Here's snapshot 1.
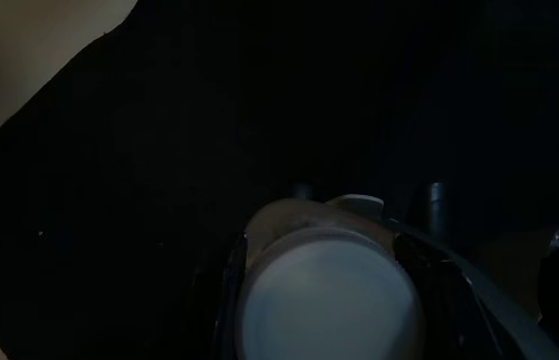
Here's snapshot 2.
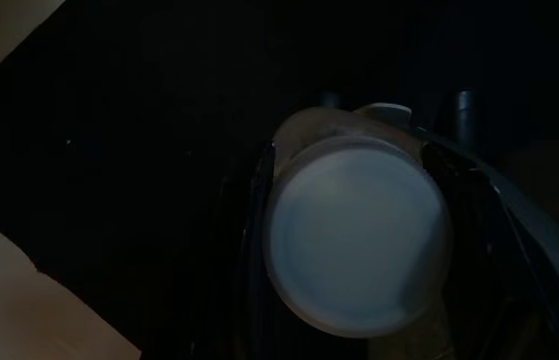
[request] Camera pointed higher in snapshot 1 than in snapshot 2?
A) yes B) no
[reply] A)
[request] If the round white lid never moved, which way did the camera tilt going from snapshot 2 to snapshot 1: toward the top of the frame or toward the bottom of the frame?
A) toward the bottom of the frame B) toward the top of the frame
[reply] B)
